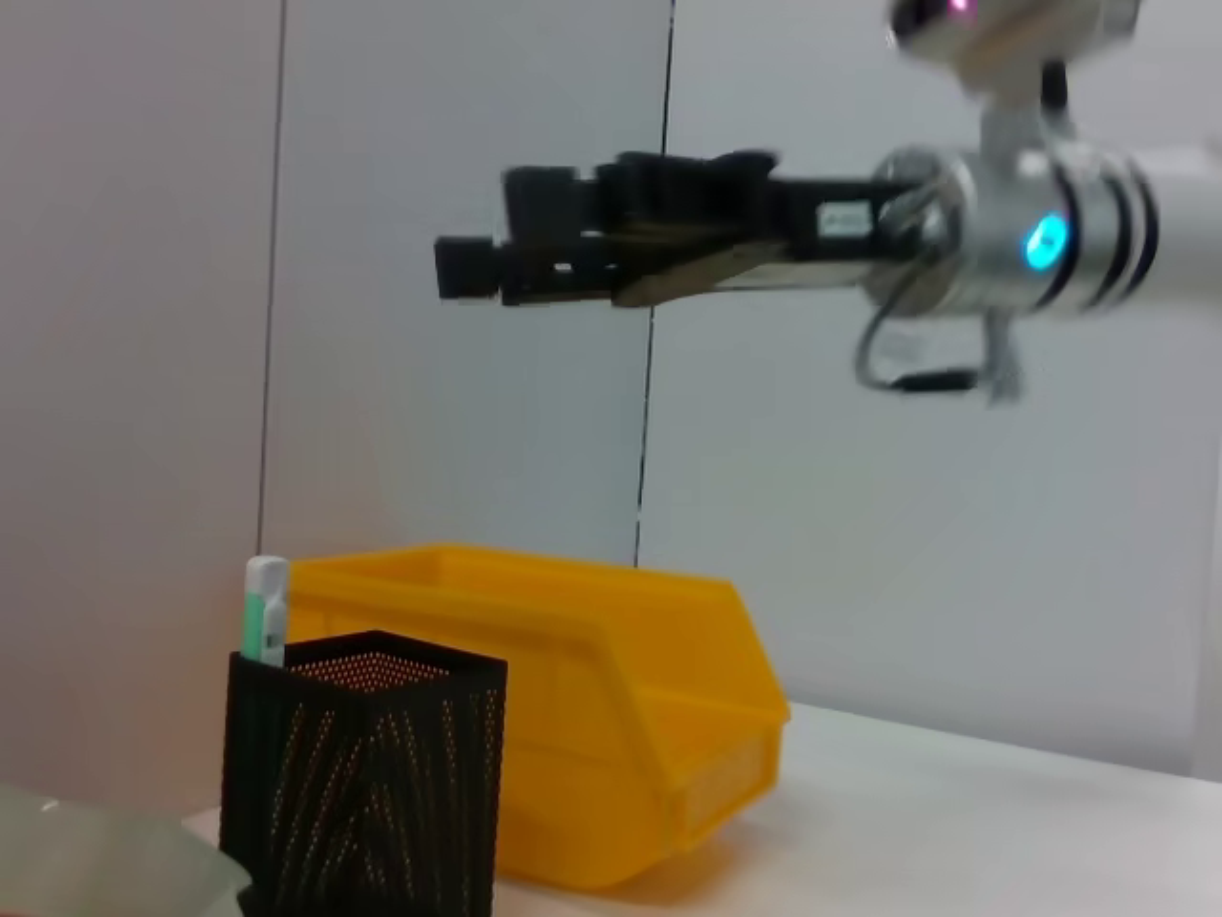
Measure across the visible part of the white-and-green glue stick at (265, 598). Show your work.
Physical size ≈ 3.7 cm
Edges: (261, 661), (269, 556)
Size in pixels = sqrt((269 - 261)^2 + (661 - 556)^2) = 105 px
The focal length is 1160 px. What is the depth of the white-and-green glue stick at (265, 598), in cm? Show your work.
Distance = focal length * physical size / size in pixels = 1160 * 3.7 / 105 = 40.9 cm
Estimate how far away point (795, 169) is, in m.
0.860
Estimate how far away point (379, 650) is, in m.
0.460
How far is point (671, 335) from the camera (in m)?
0.905
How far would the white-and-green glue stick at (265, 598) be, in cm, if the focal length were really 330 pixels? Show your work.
Distance = focal length * physical size / size in pixels = 330 * 3.7 / 105 = 11.6 cm
